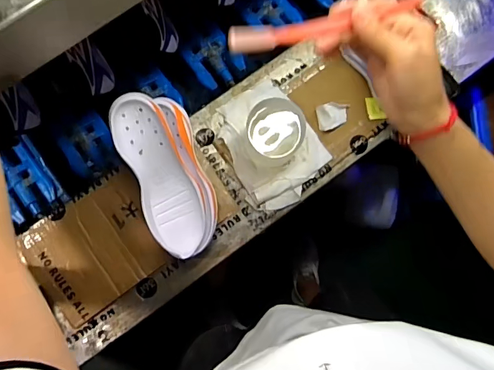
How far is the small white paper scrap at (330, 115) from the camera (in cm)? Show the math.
Edges: (316, 116), (347, 116)
Real span: about 5.3 cm
Span in pixels = 347 - 316 = 31 px
Focal length: about 400 px
Depth = focal length * real span / span in pixels = 400 * 5.3 / 31 = 68.4 cm
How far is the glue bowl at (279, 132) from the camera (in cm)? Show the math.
Edges: (275, 97), (275, 167)
Real span: about 11.4 cm
Span in pixels = 167 - 97 = 70 px
Depth = focal length * real span / span in pixels = 400 * 11.4 / 70 = 65.1 cm
